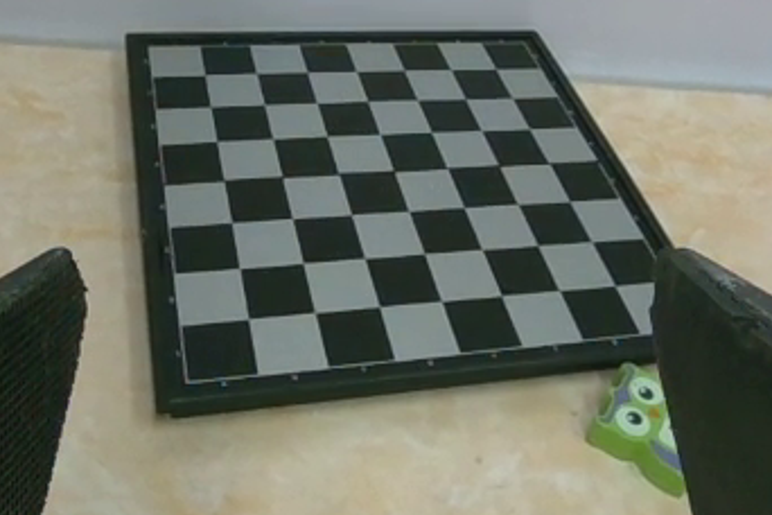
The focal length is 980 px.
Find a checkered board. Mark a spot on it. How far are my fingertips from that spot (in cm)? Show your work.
Where the fingertips would meet: at (368, 274), depth ≈ 14.9 cm
Checkered board: at (402, 236), depth ≈ 57.4 cm
Ahead = object depth - fingertip depth = 57.4 - 14.9 = 42.5 cm
Right of the fingertips ≈ 2.0 cm
Down from the fingertips ≈ 3.3 cm
Distance = sqrt(ahead^2 + right^2 + down^2) = sqrt(42.5^2 + 2.0^2 + 3.3^2) = 42.7 cm
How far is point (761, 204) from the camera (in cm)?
67.6
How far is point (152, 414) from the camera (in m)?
0.483
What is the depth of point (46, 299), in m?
0.130
